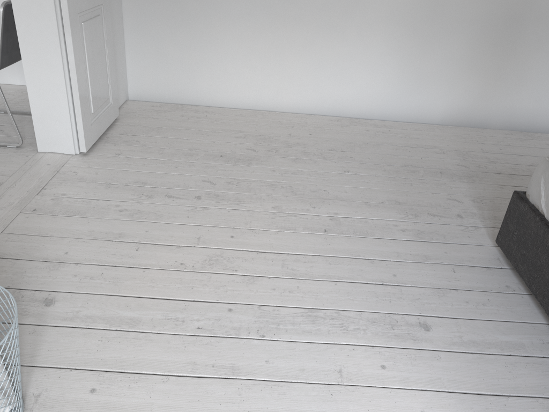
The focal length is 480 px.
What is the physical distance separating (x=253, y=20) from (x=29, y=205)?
2083 mm

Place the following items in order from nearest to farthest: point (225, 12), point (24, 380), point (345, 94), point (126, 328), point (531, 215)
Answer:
point (24, 380)
point (126, 328)
point (531, 215)
point (225, 12)
point (345, 94)

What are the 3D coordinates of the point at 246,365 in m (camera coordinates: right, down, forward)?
(-0.09, 0.52, 1.54)

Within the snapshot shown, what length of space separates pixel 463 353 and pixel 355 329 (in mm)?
379

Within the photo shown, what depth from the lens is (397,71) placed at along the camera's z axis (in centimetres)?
367

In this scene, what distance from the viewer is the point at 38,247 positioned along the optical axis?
2.00 metres

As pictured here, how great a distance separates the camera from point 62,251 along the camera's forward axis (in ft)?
6.52

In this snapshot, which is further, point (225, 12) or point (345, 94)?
point (345, 94)

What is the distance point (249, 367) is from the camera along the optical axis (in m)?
1.54

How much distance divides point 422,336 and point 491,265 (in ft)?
2.13

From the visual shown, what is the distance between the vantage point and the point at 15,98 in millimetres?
3561

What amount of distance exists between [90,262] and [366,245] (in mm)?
1211

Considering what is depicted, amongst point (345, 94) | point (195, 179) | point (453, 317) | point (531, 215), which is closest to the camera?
point (453, 317)

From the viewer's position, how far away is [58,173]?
8.50 ft

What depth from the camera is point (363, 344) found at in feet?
5.47

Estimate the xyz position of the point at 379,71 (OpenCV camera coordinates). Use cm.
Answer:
(81, -103, 367)

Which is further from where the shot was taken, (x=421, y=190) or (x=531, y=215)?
(x=421, y=190)

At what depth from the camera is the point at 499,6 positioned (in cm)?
343

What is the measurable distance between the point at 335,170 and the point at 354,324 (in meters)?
1.32

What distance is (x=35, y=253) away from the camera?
6.44 feet

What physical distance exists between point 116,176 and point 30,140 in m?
0.75

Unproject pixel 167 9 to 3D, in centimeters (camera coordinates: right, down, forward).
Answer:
(-78, -141, 346)

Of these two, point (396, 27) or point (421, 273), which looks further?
point (396, 27)
